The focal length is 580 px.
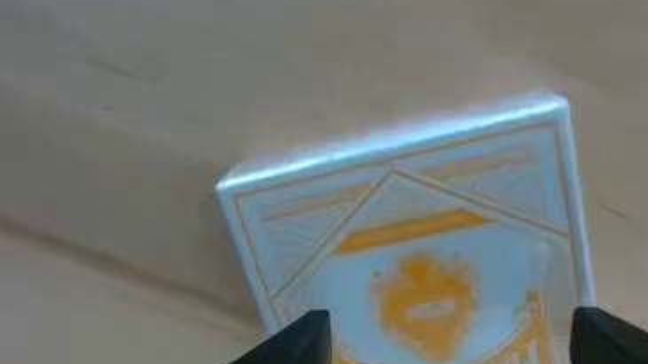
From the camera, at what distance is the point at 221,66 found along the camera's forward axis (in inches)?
4.84

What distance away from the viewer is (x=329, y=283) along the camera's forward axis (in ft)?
0.382

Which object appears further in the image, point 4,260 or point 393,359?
point 4,260

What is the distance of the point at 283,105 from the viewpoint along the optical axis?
0.123 metres

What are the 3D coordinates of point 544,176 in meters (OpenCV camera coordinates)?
(0.042, -0.001, 0.105)

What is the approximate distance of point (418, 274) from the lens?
0.371 feet

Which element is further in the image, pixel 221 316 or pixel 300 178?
pixel 221 316

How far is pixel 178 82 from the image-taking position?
0.410ft

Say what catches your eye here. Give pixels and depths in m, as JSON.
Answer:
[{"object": "white-and-orange card box", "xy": [425, 318], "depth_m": 0.116}]

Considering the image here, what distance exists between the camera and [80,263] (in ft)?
0.459

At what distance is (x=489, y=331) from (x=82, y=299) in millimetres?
95

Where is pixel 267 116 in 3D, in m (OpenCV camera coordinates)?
(-0.011, -0.013, 0.124)

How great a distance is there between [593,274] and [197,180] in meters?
0.090

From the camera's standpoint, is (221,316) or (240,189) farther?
(221,316)

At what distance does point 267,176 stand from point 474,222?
4.1 centimetres

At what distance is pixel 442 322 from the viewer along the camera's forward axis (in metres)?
0.115

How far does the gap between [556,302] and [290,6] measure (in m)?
0.080

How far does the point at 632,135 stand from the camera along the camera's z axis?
0.370ft
